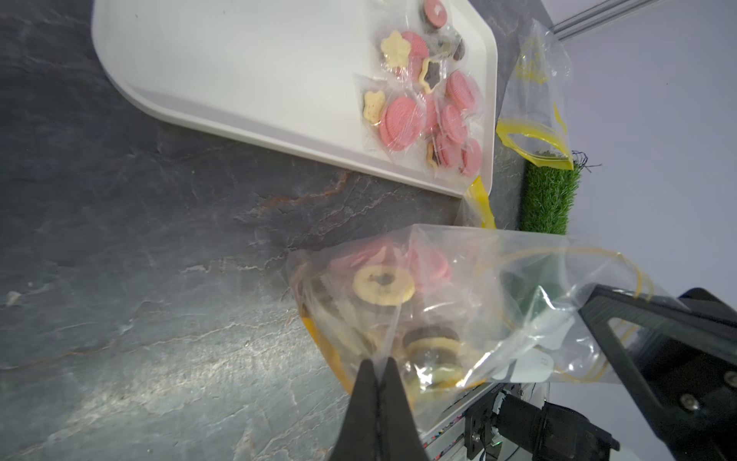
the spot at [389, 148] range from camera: 25.3 centimetres
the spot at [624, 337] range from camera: 12.2 centimetres
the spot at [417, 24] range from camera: 28.2 centimetres
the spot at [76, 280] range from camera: 13.0 centimetres
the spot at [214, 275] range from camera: 16.9 centimetres
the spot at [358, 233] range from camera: 24.5 centimetres
